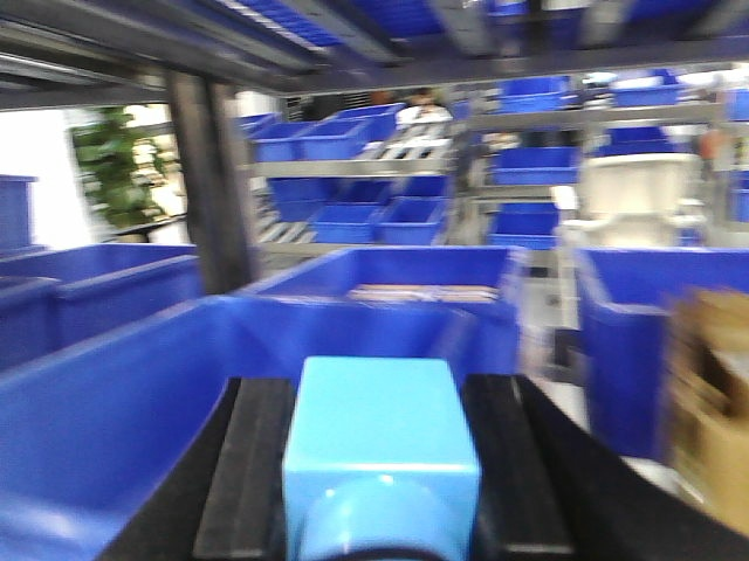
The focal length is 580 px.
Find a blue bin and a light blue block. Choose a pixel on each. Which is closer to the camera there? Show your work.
Blue bin: at (117, 397), depth ≈ 53.6 cm
Light blue block: at (380, 433), depth ≈ 9.3 cm
Compare the depths: 9.3 < 53.6
Closer to the camera: light blue block
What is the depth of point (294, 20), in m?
0.780
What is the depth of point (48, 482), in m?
0.466
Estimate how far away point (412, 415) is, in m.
0.099
